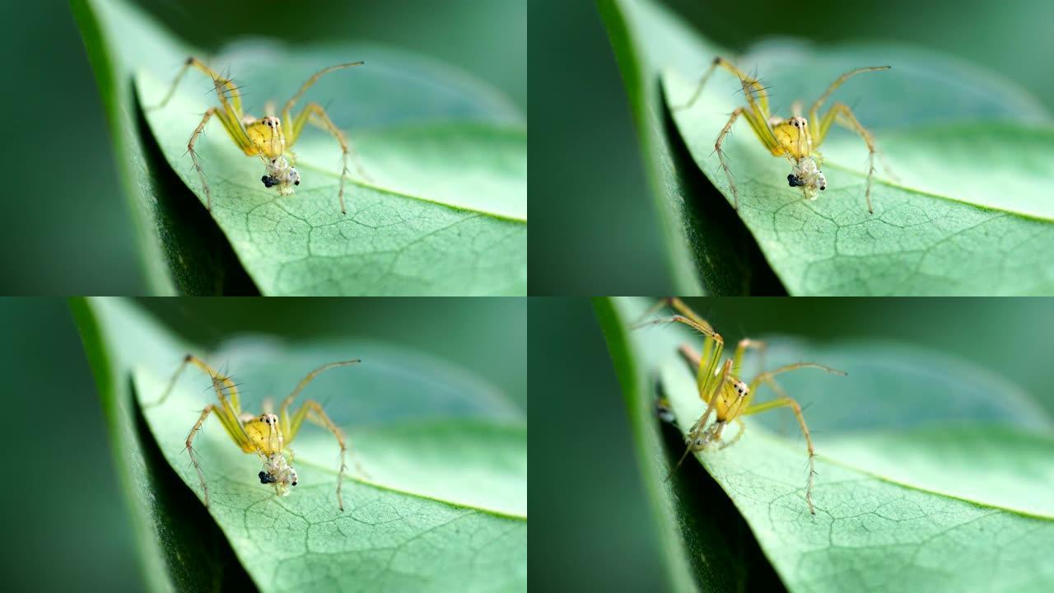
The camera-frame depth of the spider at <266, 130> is 85mm.
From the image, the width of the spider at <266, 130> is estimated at 15mm.
